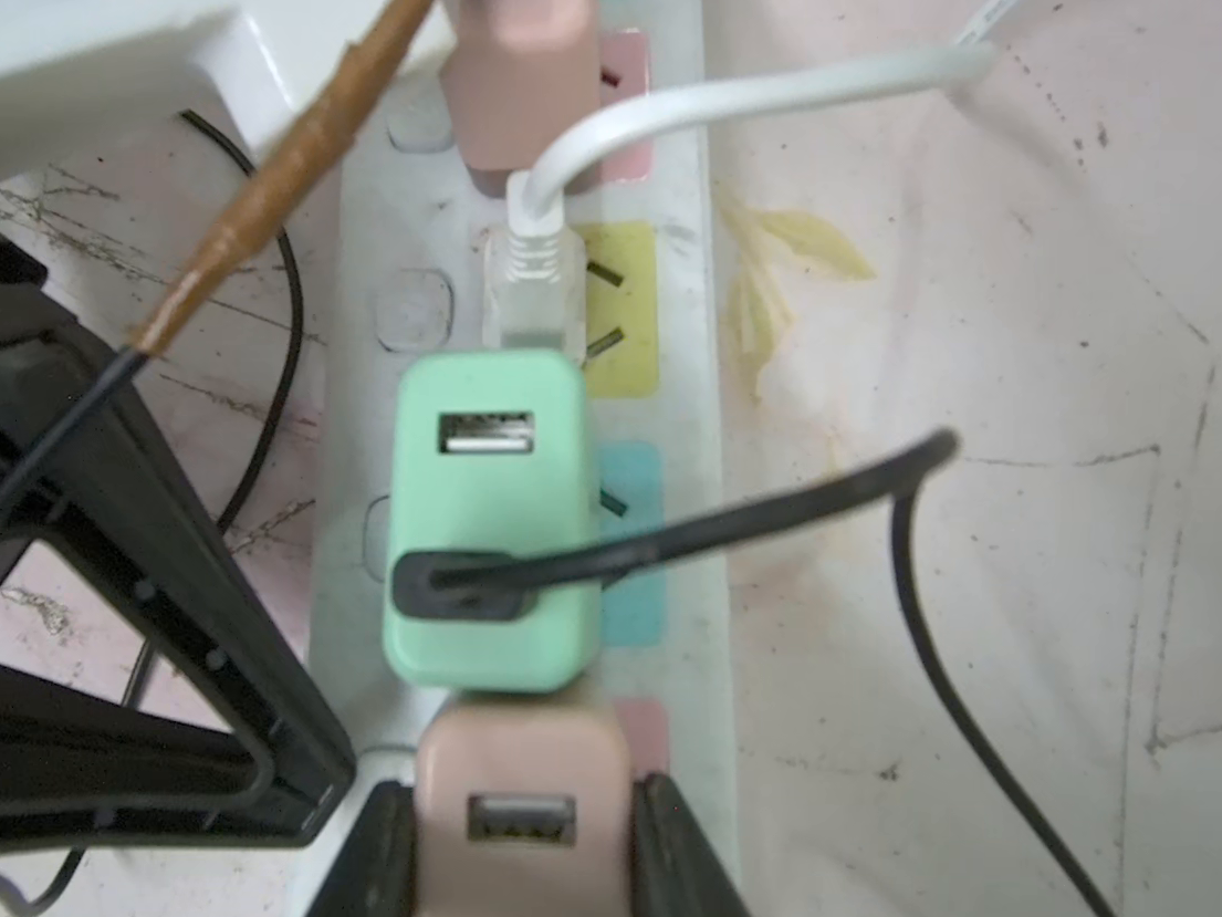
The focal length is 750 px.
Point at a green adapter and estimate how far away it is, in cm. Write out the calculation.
Position in the image: (491, 437)
Endpoints: (389, 514), (595, 524)
Size in the image = √((595 − 389)² + (524 − 514)²) = 206 px
Physical size ≈ 2.5 cm
Distance from the camera = focal length × physical size / size in the image = 750 × 2.5 / 206 = 9.1 cm
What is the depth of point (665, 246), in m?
0.15
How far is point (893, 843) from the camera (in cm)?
14.6
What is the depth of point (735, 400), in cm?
16.9
